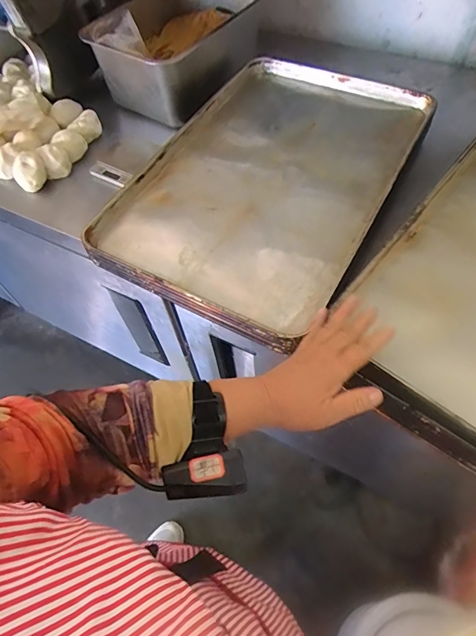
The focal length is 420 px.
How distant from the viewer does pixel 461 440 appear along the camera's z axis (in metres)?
0.406

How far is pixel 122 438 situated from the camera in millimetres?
346

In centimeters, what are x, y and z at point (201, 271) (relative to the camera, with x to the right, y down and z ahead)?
(-5.7, -7.2, 64.9)

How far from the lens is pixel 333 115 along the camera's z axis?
2.755ft

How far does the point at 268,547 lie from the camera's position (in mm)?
1186

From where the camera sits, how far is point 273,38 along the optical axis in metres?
1.065

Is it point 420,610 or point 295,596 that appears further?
point 295,596

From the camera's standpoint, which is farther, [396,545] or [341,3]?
[396,545]

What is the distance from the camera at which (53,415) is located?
12.97 inches

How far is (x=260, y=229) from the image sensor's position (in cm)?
68.6

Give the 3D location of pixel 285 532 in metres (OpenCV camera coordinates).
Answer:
(0.137, 0.615, 1.199)

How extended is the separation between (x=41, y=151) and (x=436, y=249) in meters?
0.749

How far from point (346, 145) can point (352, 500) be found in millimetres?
941

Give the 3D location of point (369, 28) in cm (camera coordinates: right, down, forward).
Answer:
(32.0, -70.5, 101.9)

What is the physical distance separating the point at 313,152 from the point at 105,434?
0.655 m

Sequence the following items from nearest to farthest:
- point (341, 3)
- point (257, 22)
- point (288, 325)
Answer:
1. point (288, 325)
2. point (257, 22)
3. point (341, 3)

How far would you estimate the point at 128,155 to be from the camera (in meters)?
0.862

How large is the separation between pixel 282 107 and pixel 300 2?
0.652 meters

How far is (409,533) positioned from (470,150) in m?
1.049

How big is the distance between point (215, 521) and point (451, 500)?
0.669 m

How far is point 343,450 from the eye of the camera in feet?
3.594

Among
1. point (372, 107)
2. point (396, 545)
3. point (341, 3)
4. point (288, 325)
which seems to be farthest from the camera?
point (396, 545)

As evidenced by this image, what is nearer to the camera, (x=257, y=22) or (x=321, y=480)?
(x=257, y=22)
